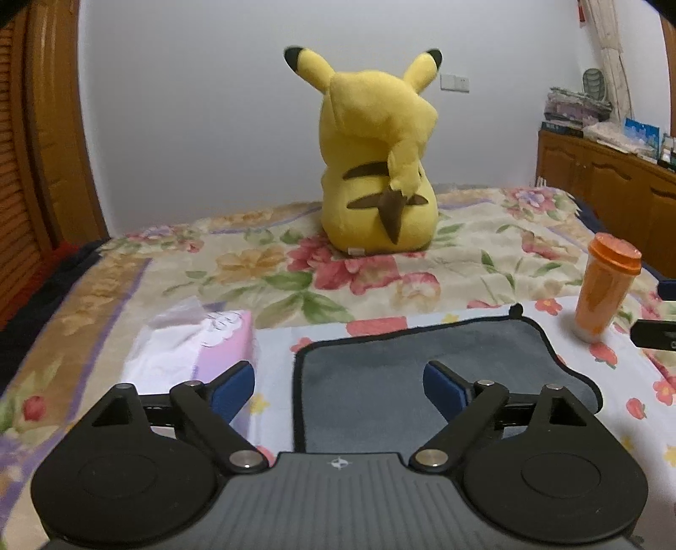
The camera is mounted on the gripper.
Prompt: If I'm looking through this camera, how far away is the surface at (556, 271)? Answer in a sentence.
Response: It's 51.1 centimetres away.

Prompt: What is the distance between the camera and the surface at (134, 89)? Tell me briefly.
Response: Around 105.0 centimetres.

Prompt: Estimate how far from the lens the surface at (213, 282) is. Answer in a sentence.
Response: I'd say 53.7 centimetres.

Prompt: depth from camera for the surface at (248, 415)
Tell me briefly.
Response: Roughly 27.0 centimetres from the viewpoint.

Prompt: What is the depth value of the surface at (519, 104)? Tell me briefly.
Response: Around 132.8 centimetres.

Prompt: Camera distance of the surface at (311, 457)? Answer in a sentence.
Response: The surface at (311, 457) sits about 6.0 centimetres away.

